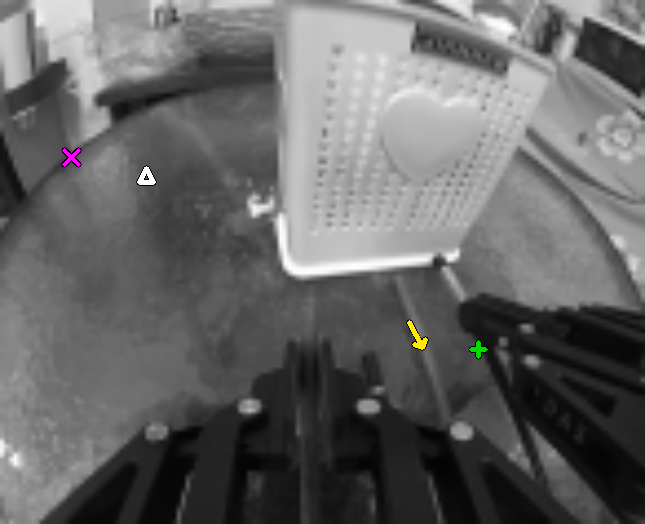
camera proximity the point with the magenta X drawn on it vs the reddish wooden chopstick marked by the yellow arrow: The reddish wooden chopstick marked by the yellow arrow.
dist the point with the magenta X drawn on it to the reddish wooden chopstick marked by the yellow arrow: 45 centimetres.
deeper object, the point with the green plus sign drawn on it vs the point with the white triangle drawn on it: The point with the white triangle drawn on it.
